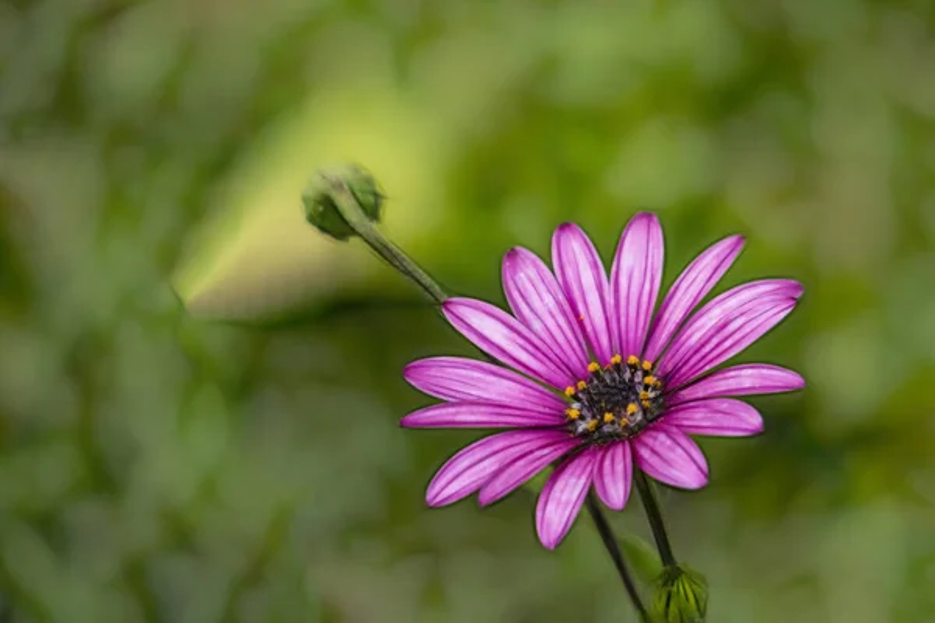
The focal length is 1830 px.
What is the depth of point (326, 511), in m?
0.390
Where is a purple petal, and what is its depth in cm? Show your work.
Pixel: (477, 416)
Edge pixels: (401, 419), (563, 419)
Apparent size = 563 - 401 = 162 px
Real size: about 2.2 cm
Depth = focal length * real size / apparent size = 1830 * 2.2 / 162 = 24.9 cm
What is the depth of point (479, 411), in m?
0.251
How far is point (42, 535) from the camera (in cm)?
36.9
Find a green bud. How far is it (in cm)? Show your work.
Pixel: (328, 204)
Edge pixels: (306, 214), (376, 186)
Apparent size = sqrt((376 - 306)^2 + (214 - 186)^2) = 75 px
Real size: about 1.1 cm
Depth = focal length * real size / apparent size = 1830 * 1.1 / 75 = 26.8 cm
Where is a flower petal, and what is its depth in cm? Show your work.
Pixel: (479, 383)
Edge pixels: (405, 368), (564, 402)
Apparent size = sqrt((564 - 405)^2 + (402 - 368)^2) = 163 px
Real size: about 2.3 cm
Depth = focal length * real size / apparent size = 1830 * 2.3 / 163 = 25.8 cm
